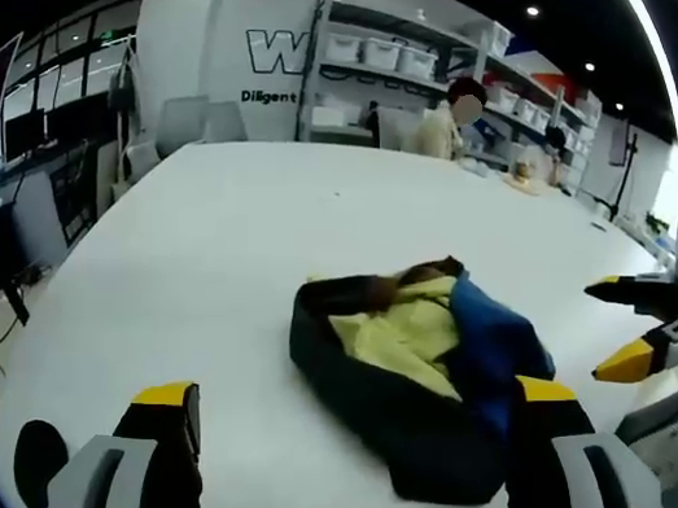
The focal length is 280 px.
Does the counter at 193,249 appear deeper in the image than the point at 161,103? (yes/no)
No

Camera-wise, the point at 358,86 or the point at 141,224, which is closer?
The point at 141,224 is closer.

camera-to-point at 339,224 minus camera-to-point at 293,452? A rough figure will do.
The point at 339,224 sits 29 cm further back.

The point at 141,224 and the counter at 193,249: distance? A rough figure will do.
Close to 14 cm.

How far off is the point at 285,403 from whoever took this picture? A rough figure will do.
Roughly 18 cm.

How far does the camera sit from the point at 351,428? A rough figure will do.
Looks like 17 cm.

